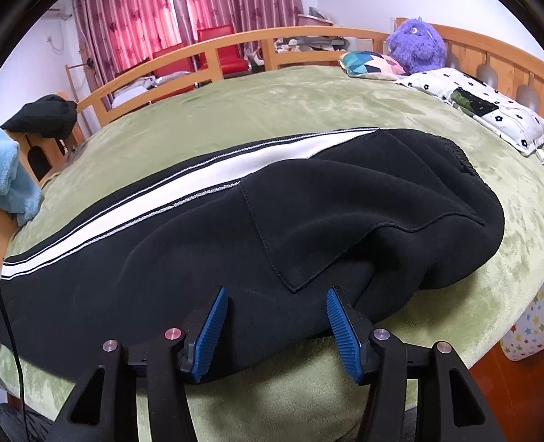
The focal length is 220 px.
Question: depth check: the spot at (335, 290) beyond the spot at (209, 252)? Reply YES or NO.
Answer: NO

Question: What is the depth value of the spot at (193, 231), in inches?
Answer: About 6.5 in

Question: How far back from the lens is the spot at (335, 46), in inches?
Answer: About 62.5 in

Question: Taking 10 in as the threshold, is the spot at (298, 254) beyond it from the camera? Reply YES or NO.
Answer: NO

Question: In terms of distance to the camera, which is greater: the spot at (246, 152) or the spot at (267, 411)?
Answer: The spot at (246, 152)

